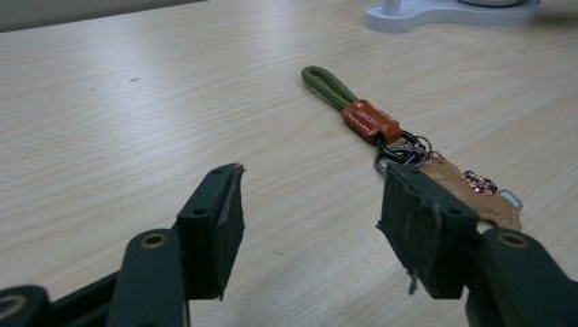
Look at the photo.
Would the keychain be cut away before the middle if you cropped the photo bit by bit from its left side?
no
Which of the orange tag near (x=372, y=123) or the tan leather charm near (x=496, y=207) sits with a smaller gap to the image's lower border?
the tan leather charm
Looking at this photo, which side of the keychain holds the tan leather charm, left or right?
right
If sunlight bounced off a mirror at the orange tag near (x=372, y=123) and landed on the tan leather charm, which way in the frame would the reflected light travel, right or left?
right
